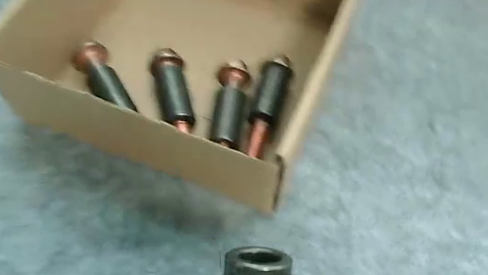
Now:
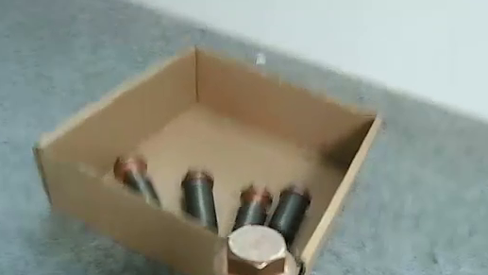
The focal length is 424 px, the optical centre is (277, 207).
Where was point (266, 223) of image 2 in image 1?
[247, 107]
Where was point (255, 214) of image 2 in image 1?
[234, 99]
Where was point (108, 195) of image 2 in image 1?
[69, 103]
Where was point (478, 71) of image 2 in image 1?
out of view
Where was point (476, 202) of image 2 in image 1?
[481, 54]
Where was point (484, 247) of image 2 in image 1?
[486, 107]
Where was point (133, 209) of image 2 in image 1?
[100, 117]
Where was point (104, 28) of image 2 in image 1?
out of view
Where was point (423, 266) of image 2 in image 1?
[419, 138]
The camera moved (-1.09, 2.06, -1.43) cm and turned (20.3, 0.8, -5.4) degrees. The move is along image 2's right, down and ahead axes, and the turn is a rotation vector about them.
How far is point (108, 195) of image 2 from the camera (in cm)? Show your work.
Same point in image 1: (69, 103)
Lens distortion: small
With the camera's turn undone = (69, 103) rotated by (-20.3, -0.8, 5.4) degrees = (71, 236)
Parallax in y = 236 - 195 = 41 px
Pixels from centre = 236 - 207 = 29 px
Depth = (focal length · move down - pixels from centre · move ahead) / parallax = (424 · 2.06 - 29 · (-1.43)) / 41 = (873.44 - (-41.47)) / 41 = 914.91 / 41 = 22.3 cm
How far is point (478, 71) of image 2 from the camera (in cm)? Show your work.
Same point in image 1: out of view, so can't triangulate
Depth ≈ 40.0 cm
